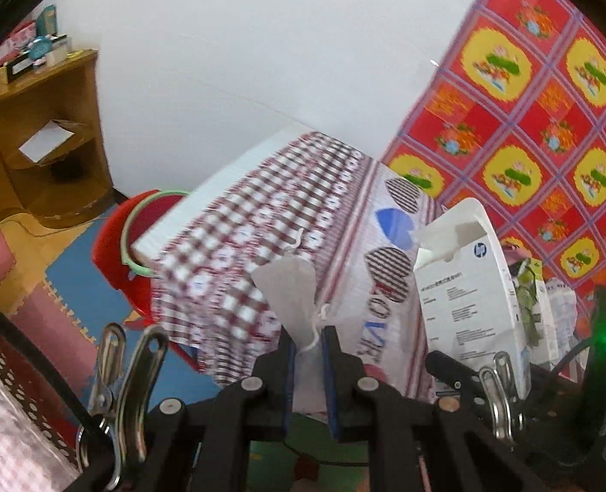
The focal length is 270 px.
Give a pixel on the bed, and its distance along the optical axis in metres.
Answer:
[250,229], 0.295 metres

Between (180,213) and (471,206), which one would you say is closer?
(471,206)

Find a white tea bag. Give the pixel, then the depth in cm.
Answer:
[291, 292], 11.8 cm

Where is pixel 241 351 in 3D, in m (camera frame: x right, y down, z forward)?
(-0.063, 0.107, 0.251)

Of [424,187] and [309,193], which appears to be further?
[424,187]

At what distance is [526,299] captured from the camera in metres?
0.361

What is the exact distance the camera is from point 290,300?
4.58 inches

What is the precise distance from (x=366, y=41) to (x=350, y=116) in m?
0.150

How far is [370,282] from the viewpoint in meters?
0.304

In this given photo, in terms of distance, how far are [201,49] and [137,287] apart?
66.4 cm

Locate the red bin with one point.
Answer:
[132, 246]

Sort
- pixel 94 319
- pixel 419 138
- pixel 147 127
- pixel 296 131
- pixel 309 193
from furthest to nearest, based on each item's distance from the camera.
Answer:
1. pixel 94 319
2. pixel 147 127
3. pixel 296 131
4. pixel 419 138
5. pixel 309 193

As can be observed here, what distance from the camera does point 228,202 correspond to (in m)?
0.313

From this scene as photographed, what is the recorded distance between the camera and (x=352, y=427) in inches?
2.38

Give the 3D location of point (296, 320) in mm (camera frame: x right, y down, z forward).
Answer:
(-3, 32, 113)

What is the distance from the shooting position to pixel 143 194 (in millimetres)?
616

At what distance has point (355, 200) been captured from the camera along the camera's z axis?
0.384m

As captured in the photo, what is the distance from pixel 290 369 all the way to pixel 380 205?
14.03 inches

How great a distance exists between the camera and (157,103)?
594 millimetres

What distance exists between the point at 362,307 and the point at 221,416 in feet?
0.778
